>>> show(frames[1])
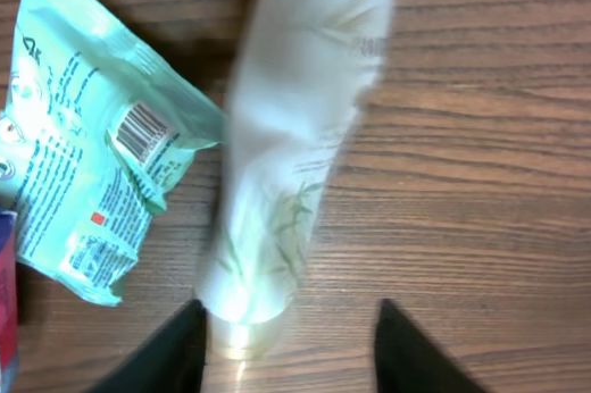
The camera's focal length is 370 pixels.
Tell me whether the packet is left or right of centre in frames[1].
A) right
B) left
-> B
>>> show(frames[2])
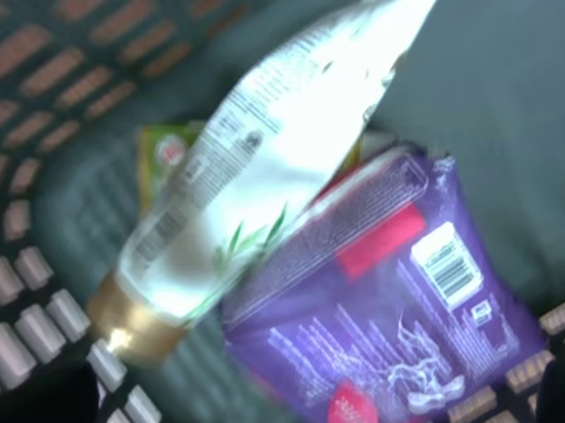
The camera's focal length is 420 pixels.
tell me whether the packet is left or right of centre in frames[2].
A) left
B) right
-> B
